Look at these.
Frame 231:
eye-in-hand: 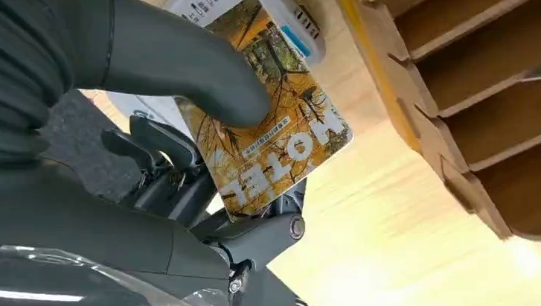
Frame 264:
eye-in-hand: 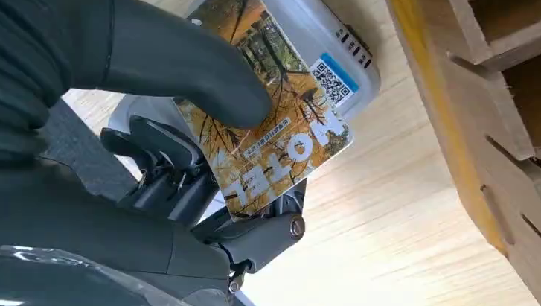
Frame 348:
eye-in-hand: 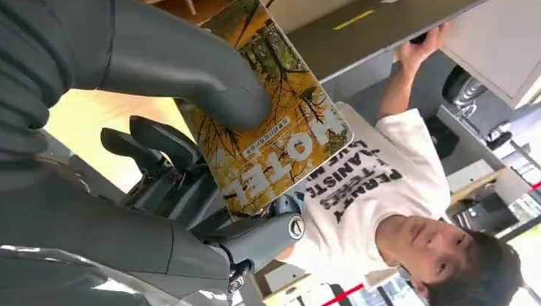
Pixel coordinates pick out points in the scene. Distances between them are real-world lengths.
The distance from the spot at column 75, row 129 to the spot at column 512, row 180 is 304.1 cm.
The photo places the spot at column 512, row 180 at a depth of 255.4 cm.
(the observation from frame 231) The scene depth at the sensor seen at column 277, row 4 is 18.2 cm.
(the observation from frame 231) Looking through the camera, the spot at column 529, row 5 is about 15.3 cm away.
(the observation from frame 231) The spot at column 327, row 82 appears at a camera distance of 23.5 cm.
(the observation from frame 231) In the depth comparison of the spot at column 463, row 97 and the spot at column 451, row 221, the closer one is the spot at column 463, row 97.
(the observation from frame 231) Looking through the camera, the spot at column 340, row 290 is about 34.7 cm away.
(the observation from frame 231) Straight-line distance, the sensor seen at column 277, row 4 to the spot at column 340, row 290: 29.5 cm.
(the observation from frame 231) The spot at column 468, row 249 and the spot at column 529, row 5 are 25.3 cm apart.
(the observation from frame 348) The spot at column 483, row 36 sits 64.3 cm from the camera.
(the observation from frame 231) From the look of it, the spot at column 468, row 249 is 32.5 cm from the camera.
